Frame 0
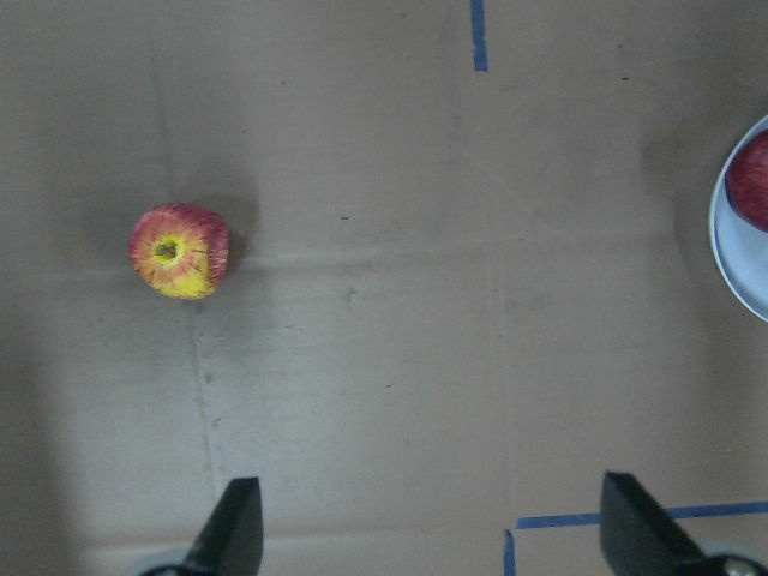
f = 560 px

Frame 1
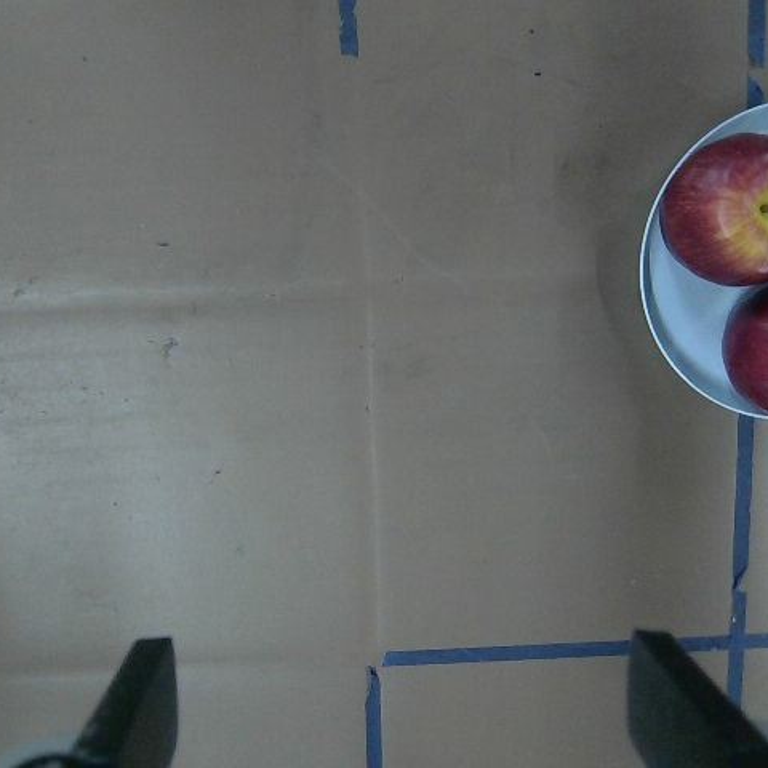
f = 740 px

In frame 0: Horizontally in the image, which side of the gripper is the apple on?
left
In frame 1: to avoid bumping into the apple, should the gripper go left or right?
left
